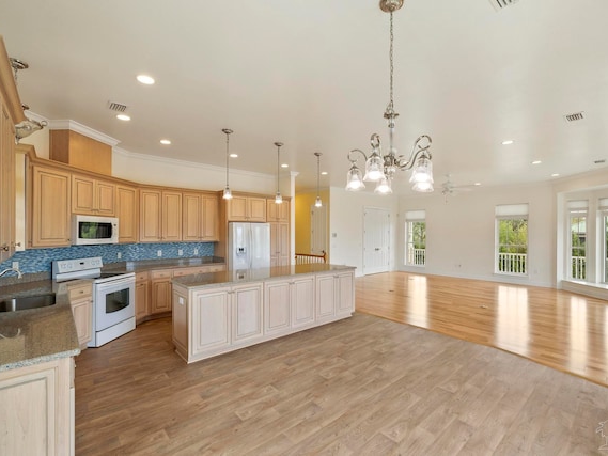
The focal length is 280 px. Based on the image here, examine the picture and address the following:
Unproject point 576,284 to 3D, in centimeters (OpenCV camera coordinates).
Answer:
(668, 139, 670)

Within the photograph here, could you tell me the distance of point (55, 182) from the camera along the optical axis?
11.8 feet

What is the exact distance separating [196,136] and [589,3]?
427cm

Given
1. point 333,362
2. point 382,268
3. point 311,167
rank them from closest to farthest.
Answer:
point 333,362 < point 311,167 < point 382,268

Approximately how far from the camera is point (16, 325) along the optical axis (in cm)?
198

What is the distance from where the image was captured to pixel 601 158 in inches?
199

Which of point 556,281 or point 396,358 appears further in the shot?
point 556,281

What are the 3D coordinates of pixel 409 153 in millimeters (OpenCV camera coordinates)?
(1852, -1301, 4875)

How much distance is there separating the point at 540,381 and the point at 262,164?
546 cm

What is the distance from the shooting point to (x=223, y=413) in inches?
93.5

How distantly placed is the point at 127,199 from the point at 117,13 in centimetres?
339

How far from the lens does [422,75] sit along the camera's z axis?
2.54m

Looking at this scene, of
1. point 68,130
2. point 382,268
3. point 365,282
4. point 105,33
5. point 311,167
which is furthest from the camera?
point 382,268

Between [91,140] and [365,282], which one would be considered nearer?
[91,140]

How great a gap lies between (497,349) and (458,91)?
3.16 metres

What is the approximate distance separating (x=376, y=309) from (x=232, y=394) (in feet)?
11.4

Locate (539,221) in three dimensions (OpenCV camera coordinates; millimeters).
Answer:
(6477, -175, 7564)

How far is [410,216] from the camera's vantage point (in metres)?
10.5

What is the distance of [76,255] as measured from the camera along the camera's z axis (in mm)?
4140

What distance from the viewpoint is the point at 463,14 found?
5.94 feet

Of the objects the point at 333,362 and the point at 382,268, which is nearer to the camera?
the point at 333,362

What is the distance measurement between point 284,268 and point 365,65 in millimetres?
3134

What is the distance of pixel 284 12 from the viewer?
1862 millimetres
